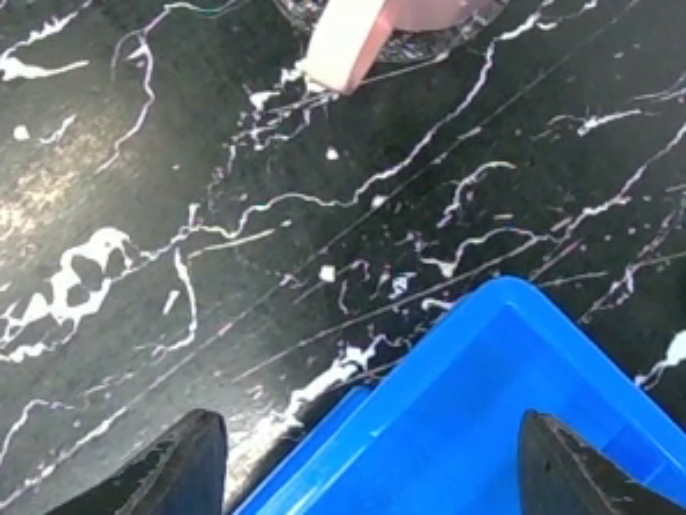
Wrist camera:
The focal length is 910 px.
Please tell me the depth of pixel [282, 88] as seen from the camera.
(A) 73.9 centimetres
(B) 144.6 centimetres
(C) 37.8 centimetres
(C)
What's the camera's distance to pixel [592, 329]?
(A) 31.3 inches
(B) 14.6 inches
(B)
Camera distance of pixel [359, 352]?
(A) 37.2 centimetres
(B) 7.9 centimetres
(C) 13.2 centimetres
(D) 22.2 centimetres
(A)
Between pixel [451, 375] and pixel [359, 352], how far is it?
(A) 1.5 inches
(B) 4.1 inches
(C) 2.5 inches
(A)
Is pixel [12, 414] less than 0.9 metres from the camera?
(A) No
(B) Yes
(B)
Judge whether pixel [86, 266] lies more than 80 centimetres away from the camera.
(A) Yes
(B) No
(B)
